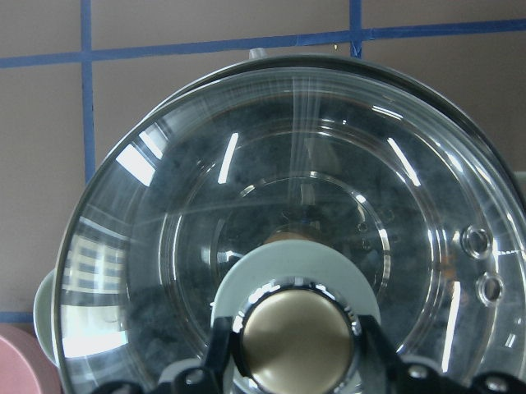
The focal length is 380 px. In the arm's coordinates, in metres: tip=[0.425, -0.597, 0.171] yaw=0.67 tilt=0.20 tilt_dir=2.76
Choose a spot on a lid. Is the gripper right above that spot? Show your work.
Lid: pixel (334, 152)
Where the gripper would land: (293, 337)
Offset right in the image ≈ 0.025 m
Offset up in the image ≈ 0.093 m
Image right, in the arm's axes = (cos(yaw), sin(yaw)) = (cos(0.67), sin(0.67)) = (0.784, 0.621)
Image up, in the arm's axes = (-sin(yaw), cos(yaw)) = (-0.621, 0.784)
Move = offset right × image right + offset up × image up = 0.025 × (0.784, 0.621) + 0.093 × (-0.621, 0.784) = (-0.038, 0.088) m
Target = tip + move = (0.425, -0.597) + (-0.038, 0.088) = (0.387, -0.509) m
Distance to move = √((-0.038)² + 0.088²) = 0.096 m
Lined up (within 0.02 m)? 0.096 ≥ 0.02, so no
